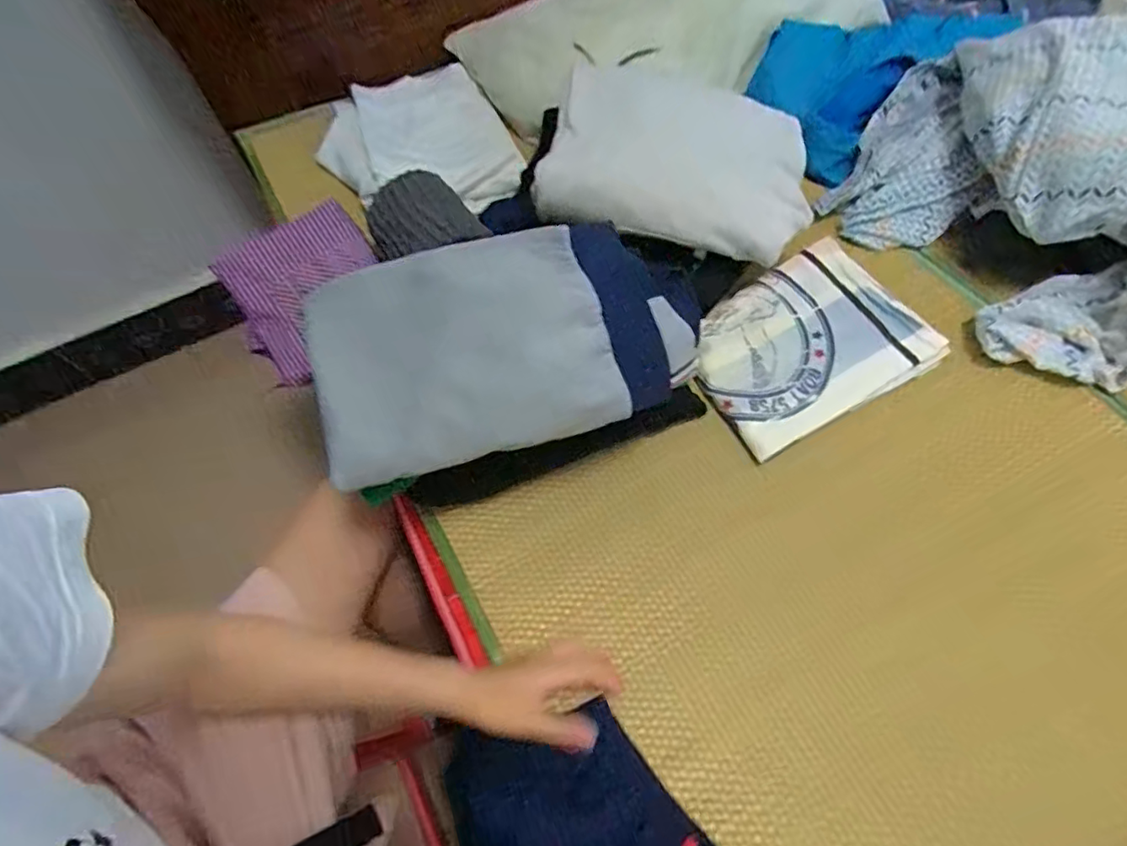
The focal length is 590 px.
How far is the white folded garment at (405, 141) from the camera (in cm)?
89.6
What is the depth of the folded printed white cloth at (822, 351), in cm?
71.0
